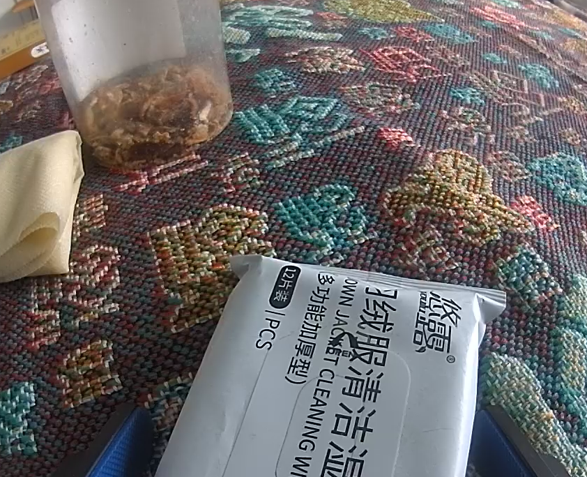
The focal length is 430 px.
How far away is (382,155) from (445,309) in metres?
0.098

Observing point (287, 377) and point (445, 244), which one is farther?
point (445, 244)

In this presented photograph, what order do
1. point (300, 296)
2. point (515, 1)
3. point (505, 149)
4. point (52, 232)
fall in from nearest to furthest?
point (300, 296) → point (52, 232) → point (505, 149) → point (515, 1)

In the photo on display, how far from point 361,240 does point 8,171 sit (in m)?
0.149

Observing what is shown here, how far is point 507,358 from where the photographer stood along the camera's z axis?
12.0cm

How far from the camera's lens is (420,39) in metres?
0.305

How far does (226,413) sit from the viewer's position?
0.090 meters

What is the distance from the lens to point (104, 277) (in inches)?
5.96

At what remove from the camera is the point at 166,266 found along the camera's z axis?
6.01 inches

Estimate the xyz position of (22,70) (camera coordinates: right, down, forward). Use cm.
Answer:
(-25.4, -16.7, 32.7)

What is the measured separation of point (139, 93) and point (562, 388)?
20.1cm

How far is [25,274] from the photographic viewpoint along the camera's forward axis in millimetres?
142

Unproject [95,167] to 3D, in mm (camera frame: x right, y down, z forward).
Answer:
(-100, -38, 201)

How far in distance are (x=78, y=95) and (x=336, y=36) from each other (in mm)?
204

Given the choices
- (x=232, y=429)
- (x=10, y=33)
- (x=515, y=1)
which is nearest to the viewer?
(x=232, y=429)

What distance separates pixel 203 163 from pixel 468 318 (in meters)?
0.139

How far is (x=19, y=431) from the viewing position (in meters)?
0.108

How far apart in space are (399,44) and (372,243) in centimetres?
21.1

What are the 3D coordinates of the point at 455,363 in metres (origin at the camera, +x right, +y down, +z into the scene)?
(0.040, 0.030, 0.097)

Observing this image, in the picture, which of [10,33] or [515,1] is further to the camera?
[515,1]

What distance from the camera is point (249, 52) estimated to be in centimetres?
28.7

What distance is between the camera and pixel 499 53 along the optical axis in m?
0.296
